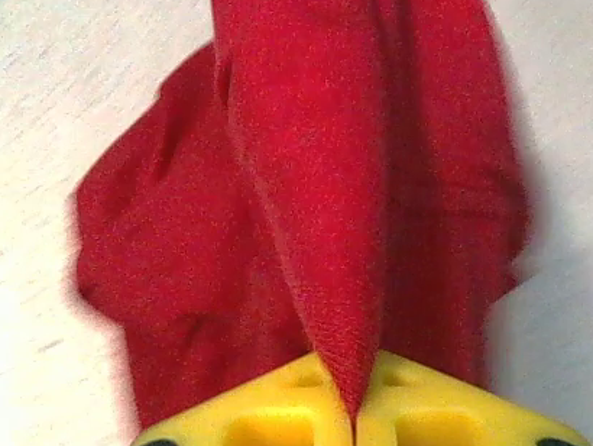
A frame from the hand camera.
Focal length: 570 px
The gripper tips — how far from the cloth located at <313, 191> in metres? -> 0.034 m
